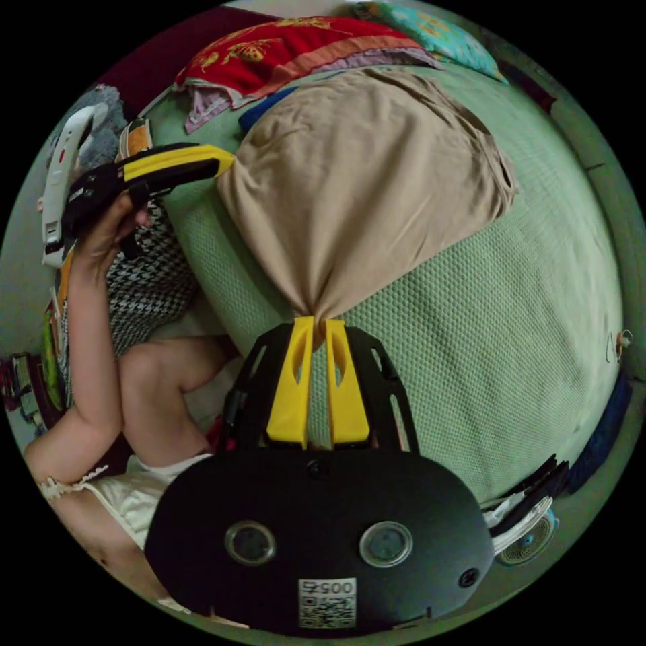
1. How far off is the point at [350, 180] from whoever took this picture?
Close to 14.8 cm.
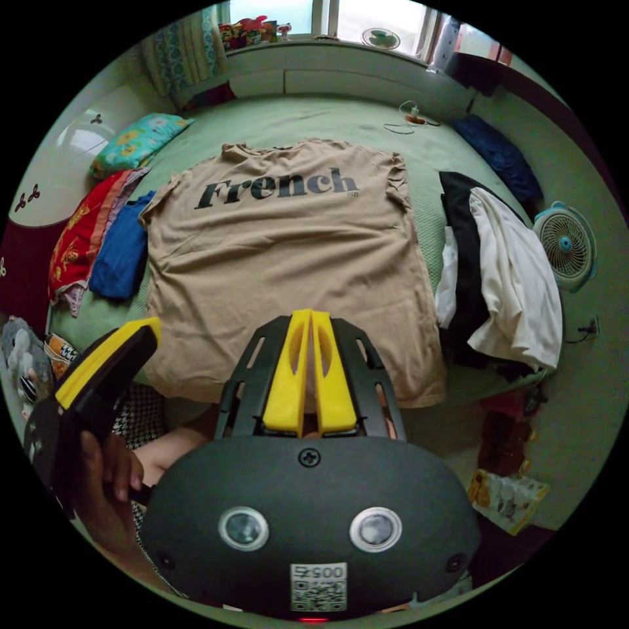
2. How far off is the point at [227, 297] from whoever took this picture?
Close to 25.9 cm.
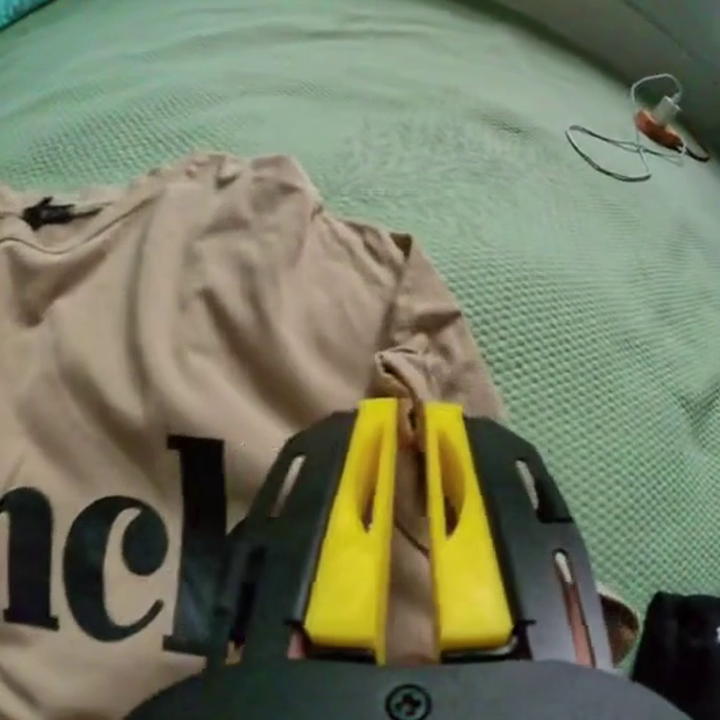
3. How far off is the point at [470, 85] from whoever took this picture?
Close to 36.1 cm.
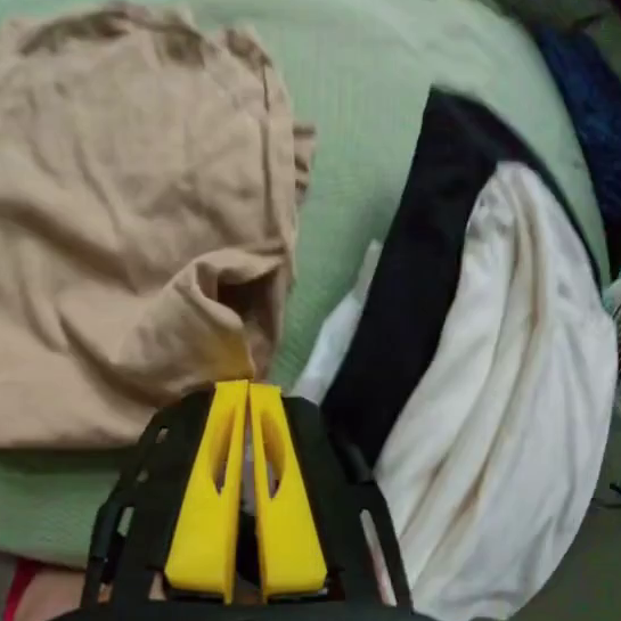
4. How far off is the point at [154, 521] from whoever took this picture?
Close to 5.4 cm.
